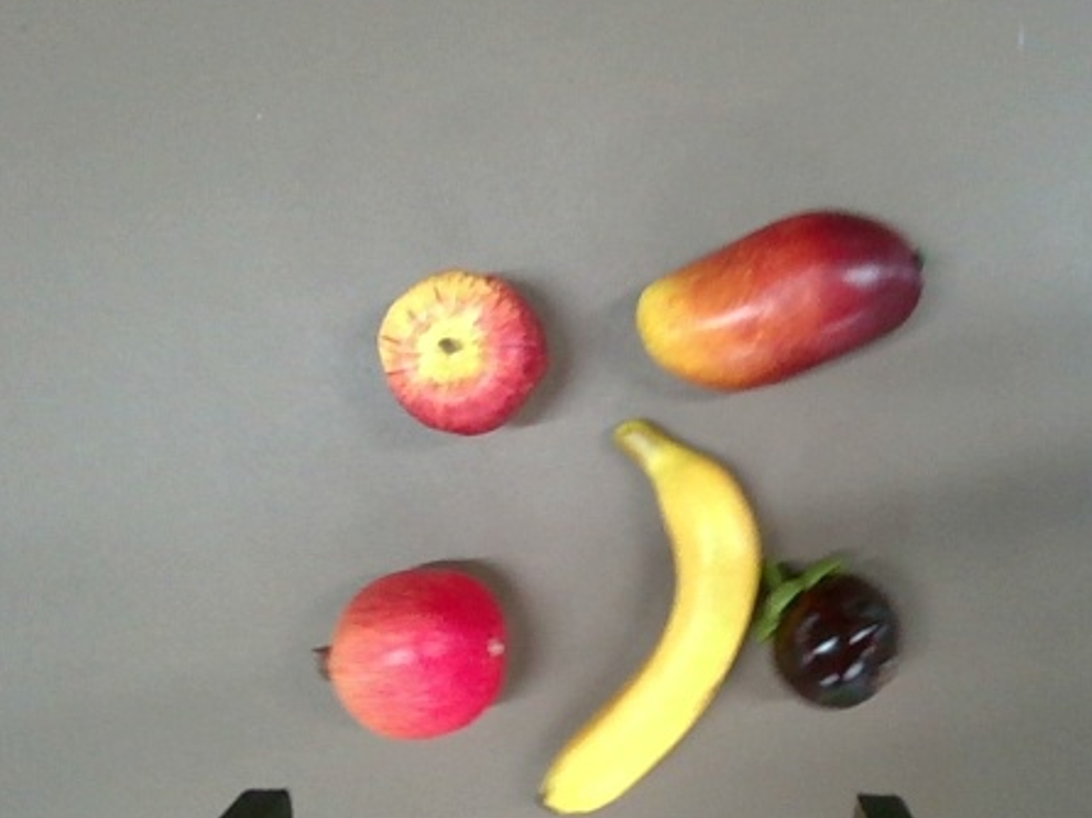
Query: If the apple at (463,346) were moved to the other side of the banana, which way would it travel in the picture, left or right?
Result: right
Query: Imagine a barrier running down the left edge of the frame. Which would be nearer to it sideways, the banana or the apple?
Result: the apple
